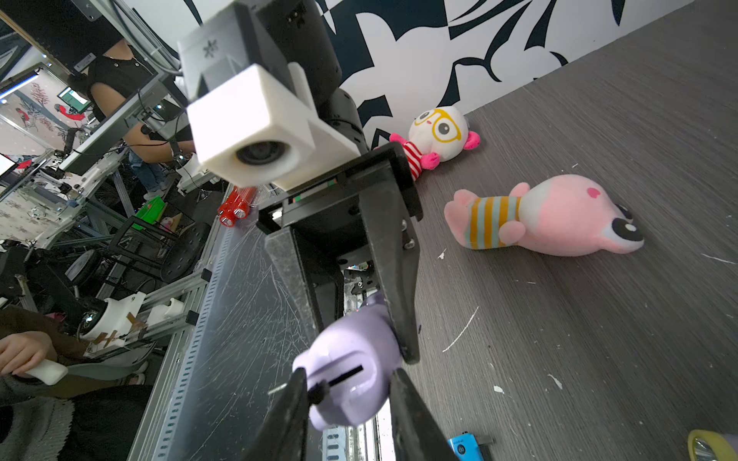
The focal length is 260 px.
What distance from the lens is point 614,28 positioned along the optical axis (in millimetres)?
546

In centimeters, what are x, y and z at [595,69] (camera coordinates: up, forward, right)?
(29.1, 49.4, 46.0)

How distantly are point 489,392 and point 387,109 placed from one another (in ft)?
1.95

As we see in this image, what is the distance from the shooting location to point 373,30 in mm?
537

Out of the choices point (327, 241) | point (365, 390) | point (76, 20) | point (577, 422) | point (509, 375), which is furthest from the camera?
point (76, 20)

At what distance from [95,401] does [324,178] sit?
1.02 m

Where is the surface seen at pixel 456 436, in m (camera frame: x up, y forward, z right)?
(-0.209, 0.283, 0.112)

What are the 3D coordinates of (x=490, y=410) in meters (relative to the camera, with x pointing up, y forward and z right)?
(-0.195, 0.303, 0.160)

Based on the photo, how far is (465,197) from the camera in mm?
401

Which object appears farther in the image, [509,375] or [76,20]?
[76,20]

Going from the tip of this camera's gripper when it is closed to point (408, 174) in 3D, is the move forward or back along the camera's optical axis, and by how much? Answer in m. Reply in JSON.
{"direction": "forward", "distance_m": 0.055}

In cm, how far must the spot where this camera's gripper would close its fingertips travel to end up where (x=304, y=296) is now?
5.5

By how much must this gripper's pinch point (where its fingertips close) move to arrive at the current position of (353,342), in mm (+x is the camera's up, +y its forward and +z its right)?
(12, 3, -1)

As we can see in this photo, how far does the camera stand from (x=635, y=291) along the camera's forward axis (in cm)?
29.9

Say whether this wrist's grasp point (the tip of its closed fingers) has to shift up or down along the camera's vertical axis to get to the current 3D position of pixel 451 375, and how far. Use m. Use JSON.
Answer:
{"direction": "down", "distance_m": 0.126}

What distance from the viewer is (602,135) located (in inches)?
16.44

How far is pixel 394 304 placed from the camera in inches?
4.70

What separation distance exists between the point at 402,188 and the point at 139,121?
871 mm

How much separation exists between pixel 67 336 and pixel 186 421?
1.672 ft

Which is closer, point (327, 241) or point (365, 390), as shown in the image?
point (365, 390)

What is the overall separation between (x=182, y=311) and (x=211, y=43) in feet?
2.65

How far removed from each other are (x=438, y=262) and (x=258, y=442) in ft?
1.34

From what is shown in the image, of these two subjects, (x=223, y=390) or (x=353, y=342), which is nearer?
(x=353, y=342)

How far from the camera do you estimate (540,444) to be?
0.885 feet

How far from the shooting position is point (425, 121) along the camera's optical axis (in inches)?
20.54

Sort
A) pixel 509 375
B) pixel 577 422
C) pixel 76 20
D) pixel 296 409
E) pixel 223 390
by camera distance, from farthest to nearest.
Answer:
pixel 76 20 → pixel 223 390 → pixel 509 375 → pixel 577 422 → pixel 296 409

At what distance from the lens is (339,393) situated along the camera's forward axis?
96 millimetres
